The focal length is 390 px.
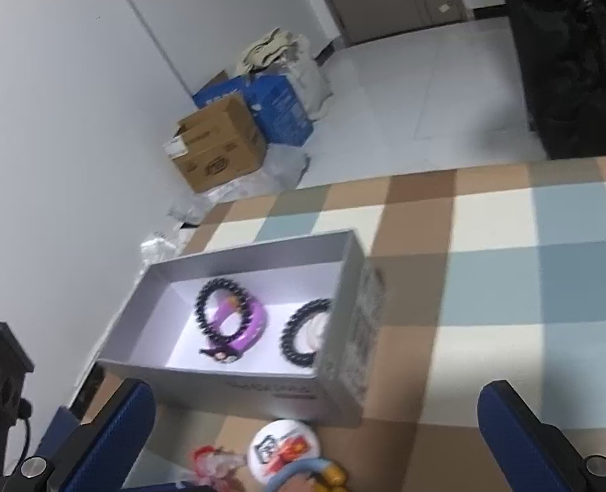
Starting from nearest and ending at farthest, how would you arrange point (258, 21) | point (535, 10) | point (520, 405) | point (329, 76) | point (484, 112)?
point (520, 405) → point (535, 10) → point (484, 112) → point (258, 21) → point (329, 76)

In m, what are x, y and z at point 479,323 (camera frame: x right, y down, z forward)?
(0.103, 0.044, 0.206)

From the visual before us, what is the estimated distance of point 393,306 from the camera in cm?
24.5

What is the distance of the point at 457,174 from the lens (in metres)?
0.312

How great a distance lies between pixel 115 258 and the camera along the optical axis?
1.079 meters

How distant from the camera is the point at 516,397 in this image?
0.086 metres

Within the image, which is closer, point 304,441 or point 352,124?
point 304,441

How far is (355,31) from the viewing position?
2254mm

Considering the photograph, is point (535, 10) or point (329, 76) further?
point (329, 76)

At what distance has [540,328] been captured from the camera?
0.601ft

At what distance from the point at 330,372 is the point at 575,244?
0.178 m

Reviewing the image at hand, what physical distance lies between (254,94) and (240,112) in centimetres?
20.3

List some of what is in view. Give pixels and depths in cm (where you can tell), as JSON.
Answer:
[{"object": "checked tablecloth", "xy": [527, 286], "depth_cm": 20.6}, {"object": "round white badge", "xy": [280, 447], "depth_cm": 19.7}, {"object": "silver box", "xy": [244, 389], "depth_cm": 18.8}, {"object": "purple ring", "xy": [224, 312]}, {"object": "smaller dark bead bracelet", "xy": [304, 329]}]

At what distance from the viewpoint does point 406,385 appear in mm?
201

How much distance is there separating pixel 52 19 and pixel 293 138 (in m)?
0.972

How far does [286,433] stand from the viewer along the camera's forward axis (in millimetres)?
202

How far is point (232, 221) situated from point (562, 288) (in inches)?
13.00

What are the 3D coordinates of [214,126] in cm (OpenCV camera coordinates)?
(-26.8, -36.3, 111.6)
